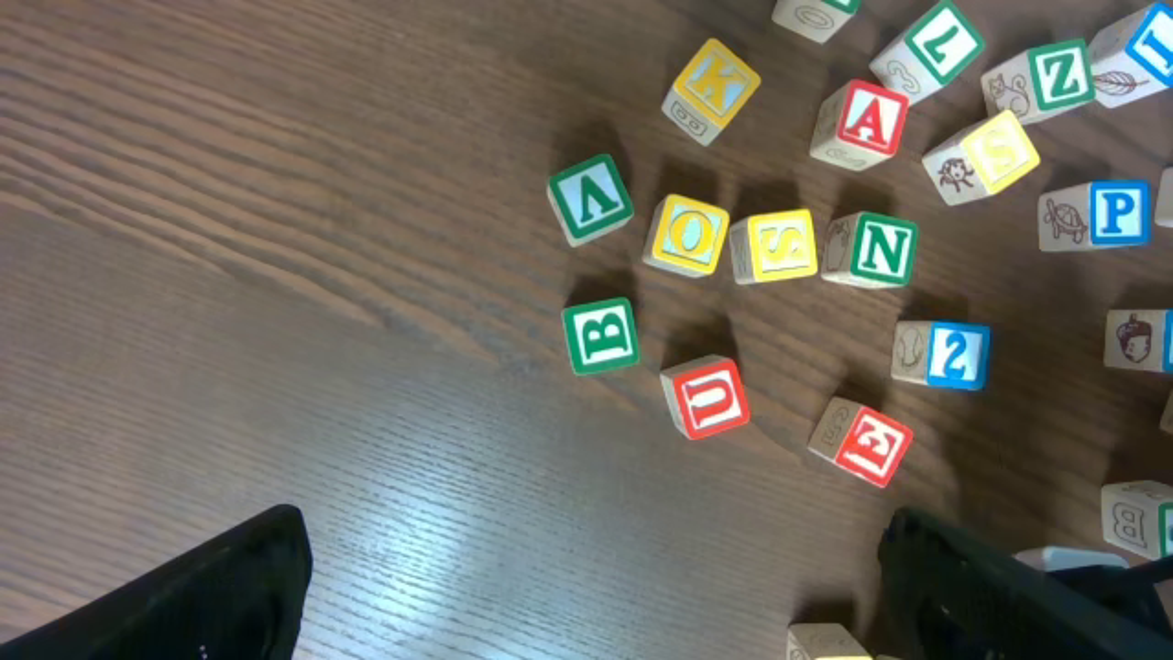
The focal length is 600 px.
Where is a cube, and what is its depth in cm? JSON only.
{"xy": [715, 85], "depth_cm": 26.4}
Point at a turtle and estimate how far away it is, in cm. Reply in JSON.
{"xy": [1060, 217], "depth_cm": 29.5}
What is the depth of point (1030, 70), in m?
0.276
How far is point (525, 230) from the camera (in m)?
0.290
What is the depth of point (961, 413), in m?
0.309
